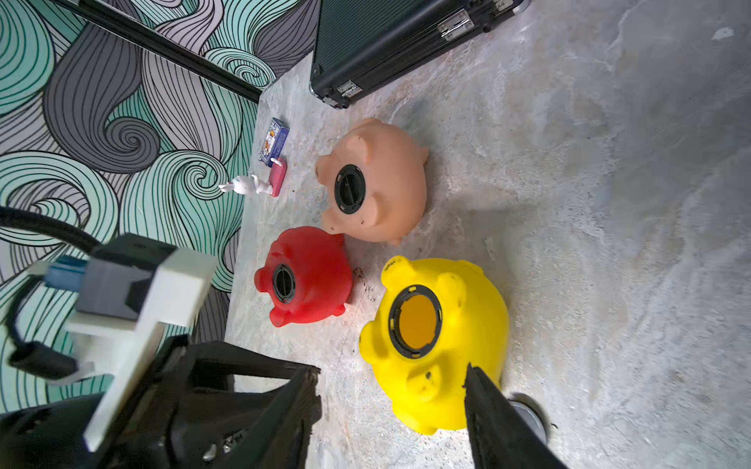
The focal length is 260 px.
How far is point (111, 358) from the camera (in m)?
0.130
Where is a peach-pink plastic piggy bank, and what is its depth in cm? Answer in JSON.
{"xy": [371, 173], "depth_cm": 23.2}
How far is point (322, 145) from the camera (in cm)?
47.4
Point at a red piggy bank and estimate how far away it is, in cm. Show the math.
Pixel: (303, 276)
Endpoints: (255, 286), (349, 264)
Size in the image = √((349 − 255)² + (286 − 264)²) = 97 px
Actual size ≈ 11.8 cm
Distance = focal length × actual size ÷ size in the image = 260 × 11.8 ÷ 97 = 31.6 cm
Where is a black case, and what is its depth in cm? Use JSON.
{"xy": [376, 38], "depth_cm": 30.9}
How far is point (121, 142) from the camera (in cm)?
58.6
